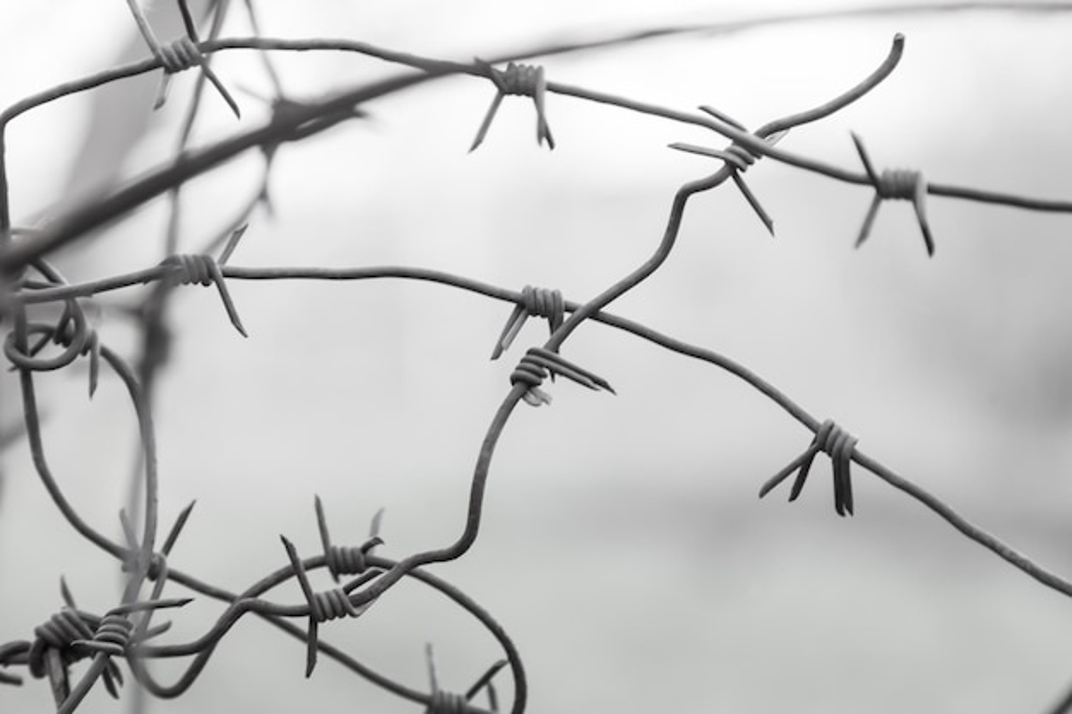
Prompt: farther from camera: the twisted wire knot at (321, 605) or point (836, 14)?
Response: Point (836, 14).

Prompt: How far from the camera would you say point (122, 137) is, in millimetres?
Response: 568 mm.

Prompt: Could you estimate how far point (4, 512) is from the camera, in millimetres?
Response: 569 mm.

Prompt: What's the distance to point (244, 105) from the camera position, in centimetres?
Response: 56.9 cm.

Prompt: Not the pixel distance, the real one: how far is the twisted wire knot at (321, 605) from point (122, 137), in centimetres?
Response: 19.2 cm.

